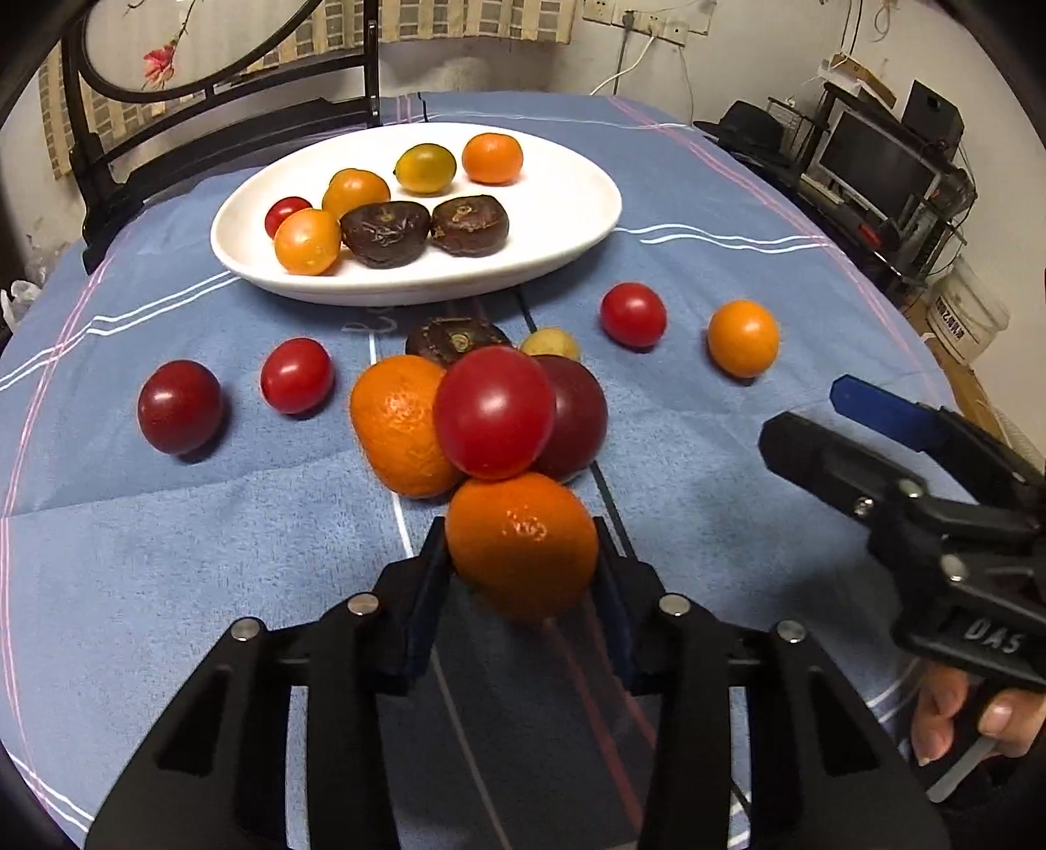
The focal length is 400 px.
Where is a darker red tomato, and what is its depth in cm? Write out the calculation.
Location: (576, 419)
Edges: (570, 359), (570, 477)
Apparent span = 477 − 359 = 118 px
True span ≈ 3.7 cm
Depth = focal length × true span ÷ apparent span = 400 × 3.7 ÷ 118 = 12.5 cm
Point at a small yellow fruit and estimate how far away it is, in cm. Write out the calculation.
Location: (551, 342)
Edges: (525, 339), (578, 346)
Apparent span = √((578 − 525)² + (346 − 339)²) = 53 px
True span ≈ 2.1 cm
Depth = focal length × true span ÷ apparent span = 400 × 2.1 ÷ 53 = 15.8 cm
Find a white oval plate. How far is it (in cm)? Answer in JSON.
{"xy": [576, 216], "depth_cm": 22.7}
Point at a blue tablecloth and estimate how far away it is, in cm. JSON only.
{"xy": [197, 556], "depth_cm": 10.9}
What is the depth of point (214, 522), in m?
0.117
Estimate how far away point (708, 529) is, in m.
0.135
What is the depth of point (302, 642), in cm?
7.0
